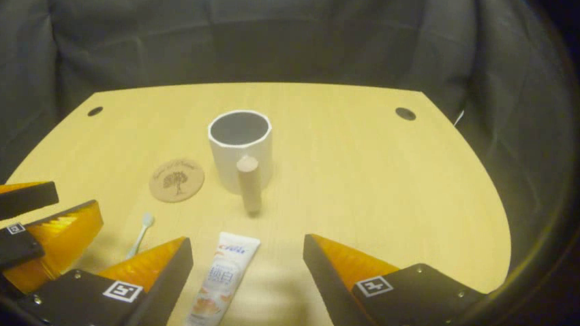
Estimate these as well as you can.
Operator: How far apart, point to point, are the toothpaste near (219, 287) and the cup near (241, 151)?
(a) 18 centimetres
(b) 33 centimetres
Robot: (a)
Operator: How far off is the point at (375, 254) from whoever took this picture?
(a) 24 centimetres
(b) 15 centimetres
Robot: (a)
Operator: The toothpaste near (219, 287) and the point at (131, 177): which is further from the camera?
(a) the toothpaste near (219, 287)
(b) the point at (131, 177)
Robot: (b)
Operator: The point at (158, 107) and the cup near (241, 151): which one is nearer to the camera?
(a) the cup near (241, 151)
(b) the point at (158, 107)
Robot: (a)
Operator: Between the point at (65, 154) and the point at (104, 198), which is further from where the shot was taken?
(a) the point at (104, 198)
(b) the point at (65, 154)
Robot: (b)
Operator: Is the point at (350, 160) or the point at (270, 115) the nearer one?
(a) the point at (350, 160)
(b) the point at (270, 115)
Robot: (a)
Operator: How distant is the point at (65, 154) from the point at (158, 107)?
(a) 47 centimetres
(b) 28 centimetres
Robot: (b)
